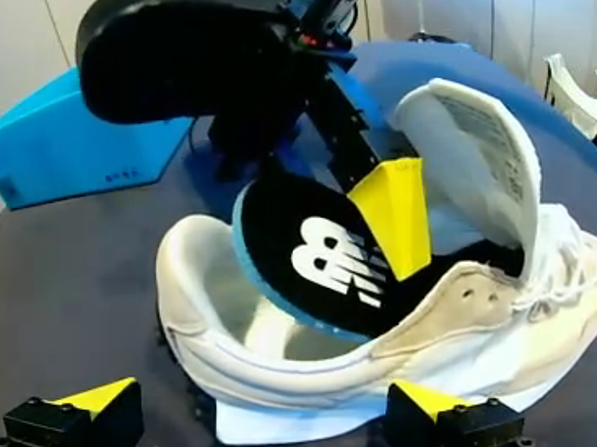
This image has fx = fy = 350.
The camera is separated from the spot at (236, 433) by 0.154 m.
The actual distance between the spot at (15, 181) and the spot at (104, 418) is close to 0.497 m.
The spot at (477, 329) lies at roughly 0.112 m from the camera.
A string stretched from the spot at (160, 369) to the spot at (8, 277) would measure 0.264 m.
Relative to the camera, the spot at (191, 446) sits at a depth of 0.164 m.
